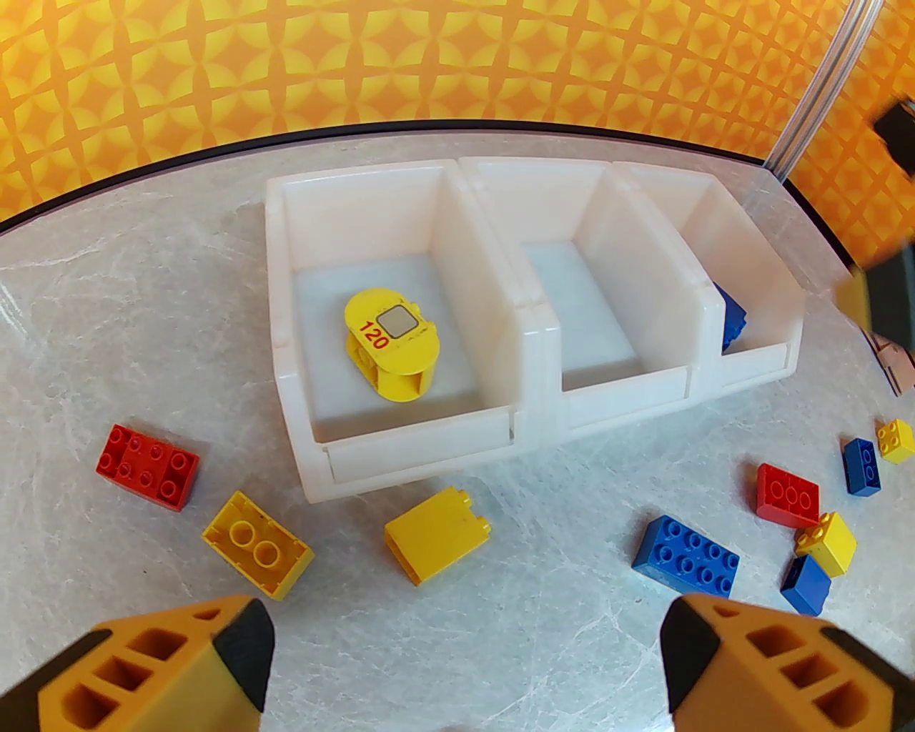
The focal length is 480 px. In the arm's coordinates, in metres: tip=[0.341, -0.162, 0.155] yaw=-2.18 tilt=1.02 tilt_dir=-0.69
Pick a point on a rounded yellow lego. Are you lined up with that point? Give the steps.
Rounded yellow lego: at (392, 344)
Going straight down, the gripper lands at: (393, 628)
Offset right in the image ≈ -0.007 m
Offset up in the image ≈ 0.144 m
Image right, in the arm's axes = (cos(yaw), sin(yaw)) = (cos(-2.18), sin(-2.18)) = (-0.572, -0.820)
Image up, in the arm's axes = (-sin(yaw), cos(yaw)) = (0.820, -0.572)
Move = offset right · image right + offset up · image up = -0.007 · (-0.572, -0.820) + 0.144 · (0.820, -0.572) = (0.122, -0.077) m
New position = tip + move = (0.341, -0.162) + (0.122, -0.077) = (0.463, -0.239) m
Length of the move = √(0.122² + (-0.077)²) = 0.144 m
Lined up (within 0.02 m)? 0.144 ≥ 0.02, so no
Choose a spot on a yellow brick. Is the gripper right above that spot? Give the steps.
Yellow brick: at (831, 542)
Going straight down, the gripper lands at: (393, 628)
Offset right in the image ≈ 0.291 m
Offset up in the image ≈ 0.014 m
Image right, in the arm's axes = (cos(yaw), sin(yaw)) = (cos(-2.18), sin(-2.18)) = (-0.572, -0.820)
Image up, in the arm's axes = (-sin(yaw), cos(yaw)) = (0.820, -0.572)
Move = offset right · image right + offset up · image up = 0.291 · (-0.572, -0.820) + 0.014 · (0.820, -0.572) = (-0.155, -0.247) m
New position = tip + move = (0.341, -0.162) + (-0.155, -0.247) = (0.186, -0.409) m
Length of the move = √((-0.155)² + (-0.247)²) = 0.292 m
Lined up (within 0.02 m)? 0.292 ≥ 0.02, so no
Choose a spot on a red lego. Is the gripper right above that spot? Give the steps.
Red lego: at (157, 471)
Going straight down, the gripper lands at: (393, 628)
Offset right in the image ≈ -0.132 m
Offset up in the image ≈ 0.067 m
Image right, in the arm's axes = (cos(yaw), sin(yaw)) = (cos(-2.18), sin(-2.18)) = (-0.572, -0.820)
Image up, in the arm's axes = (-sin(yaw), cos(yaw)) = (0.820, -0.572)
Move = offset right · image right + offset up · image up = -0.132 · (-0.572, -0.820) + 0.067 · (0.820, -0.572) = (0.130, 0.070) m
New position = tip + move = (0.341, -0.162) + (0.130, 0.070) = (0.471, -0.092) m
Length of the move = √(0.130² + 0.070²) = 0.148 m
Lined up (within 0.02 m)? 0.148 ≥ 0.02, so no
